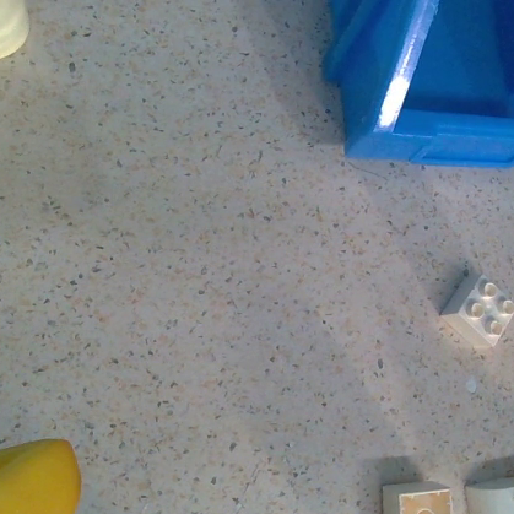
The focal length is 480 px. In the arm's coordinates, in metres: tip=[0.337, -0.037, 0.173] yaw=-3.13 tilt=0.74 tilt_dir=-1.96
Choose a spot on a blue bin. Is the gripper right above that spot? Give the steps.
Blue bin: at (450, 82)
Going straight down, the gripper lands at: (207, 418)
Gap right in the image ≈ 0.151 m
Gap up in the image ≈ 0.218 m
Image right, in the arm's axes = (cos(yaw), sin(yaw)) = (cos(-3.13), sin(-3.13)) = (-1.000, -0.012)
Image up, in the arm's axes = (-sin(yaw), cos(yaw)) = (0.012, -1.000)
Move = gap right × image right + gap up × image up = 0.151 × (-1.000, -0.012) + 0.218 × (0.012, -1.000) = (-0.148, -0.220) m
New position = tip + move = (0.337, -0.037) + (-0.148, -0.220) = (0.189, -0.257) m
Distance to move = √((-0.148)² + (-0.220)²) = 0.265 m
Lined up (within 0.02 m)? 0.265 ≥ 0.02, so no
